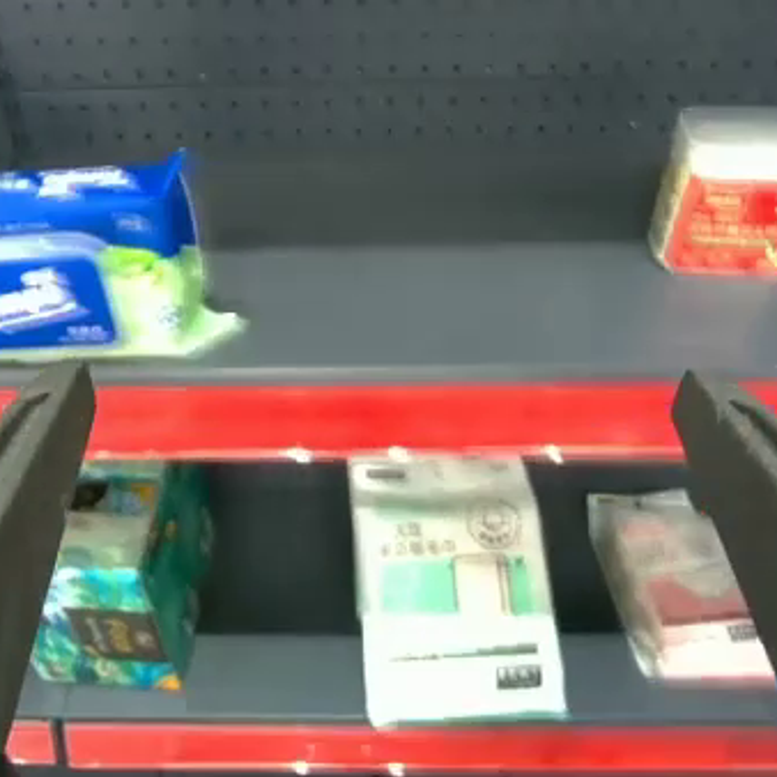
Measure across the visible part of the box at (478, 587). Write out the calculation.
Actual size: about 17.7 cm
Endpoints: (360, 596), (548, 582)
Apparent size = sqrt((548 - 360)^2 + (596 - 582)^2) = 189 px
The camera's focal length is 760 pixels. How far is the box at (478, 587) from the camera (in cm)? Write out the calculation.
Distance from the camera = focal length * actual size / apparent size = 760 * 17.7 / 189 = 71.2 cm
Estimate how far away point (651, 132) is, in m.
0.634
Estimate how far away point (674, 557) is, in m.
0.779
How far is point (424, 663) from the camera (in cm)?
68.3
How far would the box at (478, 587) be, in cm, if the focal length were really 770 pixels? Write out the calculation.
Distance from the camera = focal length * actual size / apparent size = 770 * 17.7 / 189 = 72.1 cm
